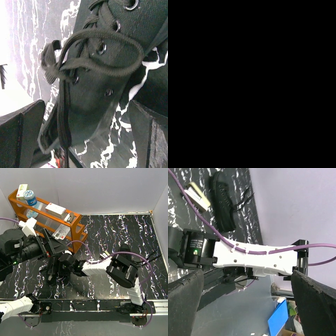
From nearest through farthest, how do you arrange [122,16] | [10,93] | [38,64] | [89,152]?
[122,16]
[89,152]
[38,64]
[10,93]

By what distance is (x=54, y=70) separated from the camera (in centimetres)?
11.5

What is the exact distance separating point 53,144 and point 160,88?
0.113 meters

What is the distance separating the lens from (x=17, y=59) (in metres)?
0.381

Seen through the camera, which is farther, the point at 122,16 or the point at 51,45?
the point at 51,45

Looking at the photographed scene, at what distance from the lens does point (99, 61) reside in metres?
0.102

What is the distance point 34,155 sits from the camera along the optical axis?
0.281 m

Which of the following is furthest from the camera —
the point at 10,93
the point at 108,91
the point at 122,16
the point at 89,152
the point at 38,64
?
the point at 10,93

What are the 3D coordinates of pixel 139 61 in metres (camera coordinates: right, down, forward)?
(0.032, -0.013, 0.086)

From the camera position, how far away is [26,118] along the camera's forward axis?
109 mm

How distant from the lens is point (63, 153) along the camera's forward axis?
300 mm

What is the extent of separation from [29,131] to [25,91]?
0.295 meters

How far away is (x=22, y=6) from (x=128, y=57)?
28.0 cm

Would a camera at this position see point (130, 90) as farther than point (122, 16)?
Yes

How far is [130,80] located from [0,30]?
0.413 metres

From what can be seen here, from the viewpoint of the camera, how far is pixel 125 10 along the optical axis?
0.087 metres

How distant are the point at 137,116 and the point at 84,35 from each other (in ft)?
0.239

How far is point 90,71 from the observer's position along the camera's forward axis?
0.361 ft

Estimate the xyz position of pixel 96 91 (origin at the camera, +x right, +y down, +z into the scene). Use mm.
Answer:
(10, 6, 115)

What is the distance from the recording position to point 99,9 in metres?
0.100

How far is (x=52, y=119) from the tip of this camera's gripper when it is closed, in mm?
34

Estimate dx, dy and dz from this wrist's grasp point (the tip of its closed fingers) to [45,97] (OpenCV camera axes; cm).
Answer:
(-7.9, 0.8, 16.1)

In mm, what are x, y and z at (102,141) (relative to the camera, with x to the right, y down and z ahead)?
(26, 78, 205)

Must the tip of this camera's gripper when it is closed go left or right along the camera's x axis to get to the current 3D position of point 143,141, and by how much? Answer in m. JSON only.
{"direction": "right", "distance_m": 0.040}

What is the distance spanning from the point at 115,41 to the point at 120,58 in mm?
11

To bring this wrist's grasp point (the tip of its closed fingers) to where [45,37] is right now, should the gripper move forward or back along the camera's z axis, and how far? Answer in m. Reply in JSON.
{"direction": "forward", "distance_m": 0.105}
